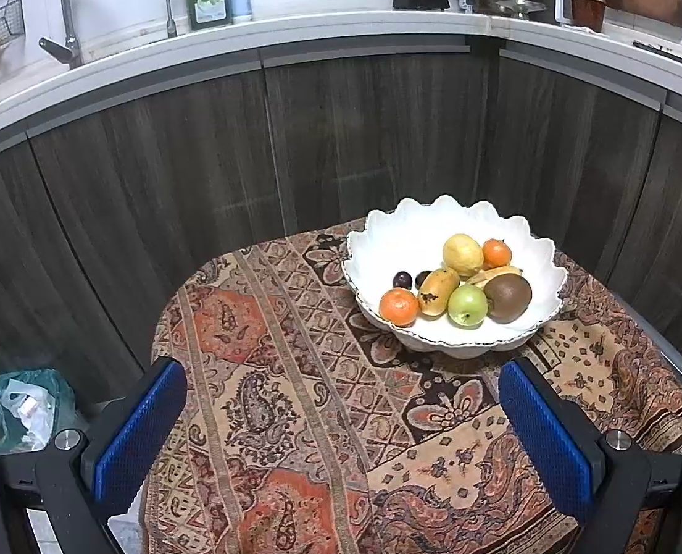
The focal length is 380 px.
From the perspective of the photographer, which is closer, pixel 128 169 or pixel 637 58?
pixel 637 58

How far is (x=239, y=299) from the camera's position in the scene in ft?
1.67

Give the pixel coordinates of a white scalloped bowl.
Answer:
(544, 307)

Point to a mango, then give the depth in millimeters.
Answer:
[437,291], 437 millimeters

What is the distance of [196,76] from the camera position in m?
0.48

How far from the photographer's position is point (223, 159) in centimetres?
57.9

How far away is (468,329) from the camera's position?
0.44m

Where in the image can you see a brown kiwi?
(508,296)

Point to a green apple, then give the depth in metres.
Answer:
(466, 306), 0.424 metres

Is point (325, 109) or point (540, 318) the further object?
point (325, 109)

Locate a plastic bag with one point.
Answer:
(19, 406)

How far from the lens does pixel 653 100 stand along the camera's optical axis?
0.34 metres

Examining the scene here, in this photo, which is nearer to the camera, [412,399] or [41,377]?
[412,399]

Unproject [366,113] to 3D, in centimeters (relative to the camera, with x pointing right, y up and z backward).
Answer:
(4.5, 28.5, -62.2)

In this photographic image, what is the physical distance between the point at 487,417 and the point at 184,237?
0.56m

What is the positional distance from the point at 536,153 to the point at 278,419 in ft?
1.99

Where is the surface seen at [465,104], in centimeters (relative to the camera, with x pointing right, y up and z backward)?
(25.2, 34.3, -67.8)

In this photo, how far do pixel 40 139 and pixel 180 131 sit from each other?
241 millimetres

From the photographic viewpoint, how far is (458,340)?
430mm

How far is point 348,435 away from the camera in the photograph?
0.35m

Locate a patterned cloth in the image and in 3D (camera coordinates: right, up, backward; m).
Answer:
(284, 388), at (-0.061, -0.122, -0.400)

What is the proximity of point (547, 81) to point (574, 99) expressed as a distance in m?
0.07

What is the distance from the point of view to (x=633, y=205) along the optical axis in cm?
43.8
